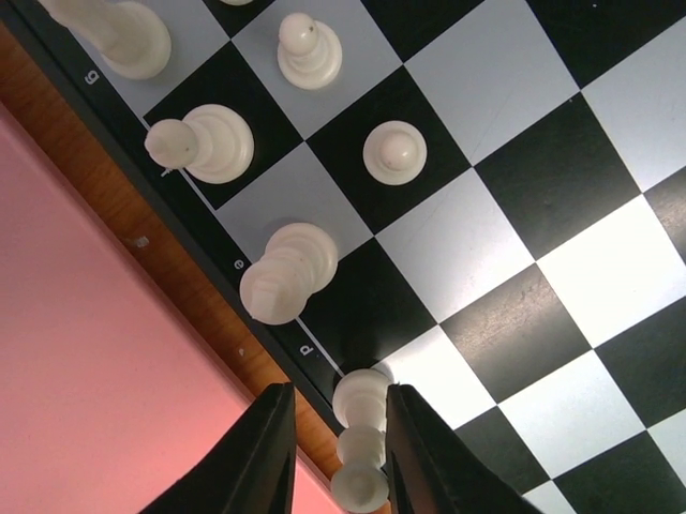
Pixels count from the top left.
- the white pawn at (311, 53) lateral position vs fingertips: left: 0.7cm
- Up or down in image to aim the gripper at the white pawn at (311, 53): up
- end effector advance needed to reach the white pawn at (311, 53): 2.7cm
